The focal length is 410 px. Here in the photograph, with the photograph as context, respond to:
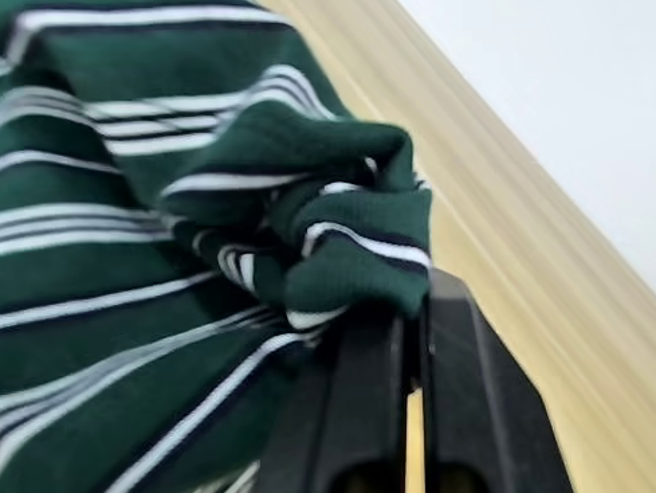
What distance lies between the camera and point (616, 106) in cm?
44.4

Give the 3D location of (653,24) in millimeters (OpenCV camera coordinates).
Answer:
(354, -242, 408)

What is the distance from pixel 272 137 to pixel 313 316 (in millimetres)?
35

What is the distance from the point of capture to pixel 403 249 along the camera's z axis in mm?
73

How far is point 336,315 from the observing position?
0.068 m

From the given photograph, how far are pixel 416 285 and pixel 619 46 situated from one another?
53.4 cm

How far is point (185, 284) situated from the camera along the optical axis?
94mm

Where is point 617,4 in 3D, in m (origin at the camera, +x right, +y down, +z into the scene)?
(0.323, -0.271, 0.425)

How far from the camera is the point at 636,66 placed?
425 millimetres

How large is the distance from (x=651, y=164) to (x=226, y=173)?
53.5 centimetres

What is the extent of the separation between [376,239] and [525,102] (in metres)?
0.529

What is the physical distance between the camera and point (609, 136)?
0.455 metres

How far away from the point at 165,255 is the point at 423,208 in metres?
0.057

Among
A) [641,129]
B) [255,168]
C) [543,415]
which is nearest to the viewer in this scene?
[543,415]

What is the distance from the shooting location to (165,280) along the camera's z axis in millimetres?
93

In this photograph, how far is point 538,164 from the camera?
0.526 meters

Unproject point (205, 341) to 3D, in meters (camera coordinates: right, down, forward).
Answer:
(-0.024, 0.019, 0.085)

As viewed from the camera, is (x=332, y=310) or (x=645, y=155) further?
(x=645, y=155)

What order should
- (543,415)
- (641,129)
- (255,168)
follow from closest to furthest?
1. (543,415)
2. (255,168)
3. (641,129)

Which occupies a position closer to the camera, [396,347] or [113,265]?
[396,347]

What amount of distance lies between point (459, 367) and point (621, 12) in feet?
1.816

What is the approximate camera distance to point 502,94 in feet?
1.696

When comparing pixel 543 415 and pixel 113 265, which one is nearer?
pixel 543 415
